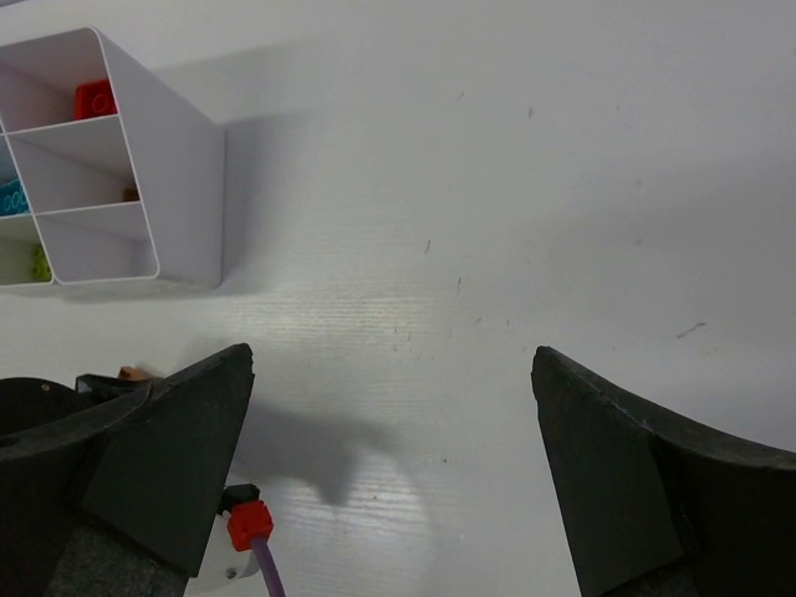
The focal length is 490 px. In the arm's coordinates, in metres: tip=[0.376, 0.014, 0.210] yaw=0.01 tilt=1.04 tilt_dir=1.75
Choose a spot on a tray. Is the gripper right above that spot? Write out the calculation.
Tray: pixel (188, 174)
Spot straight below the gripper: (486, 362)
Offset right in the image ≈ -0.212 m
Offset up in the image ≈ 0.140 m
Image right, in the arm's axes = (cos(yaw), sin(yaw)) = (cos(0.01), sin(0.01)) = (1.000, 0.010)
Image up, in the arm's axes = (-sin(yaw), cos(yaw)) = (-0.010, 1.000)
Move = offset right * image right + offset up * image up = -0.212 * (1.000, 0.010) + 0.140 * (-0.010, 1.000) = (-0.213, 0.138) m
Goal = tip + move = (0.376, 0.014) + (-0.213, 0.138) = (0.163, 0.152) m
Length of the move = sqrt((-0.213)^2 + 0.138^2) = 0.254 m
Lined up (within 0.02 m)? 0.254 >= 0.02, so no
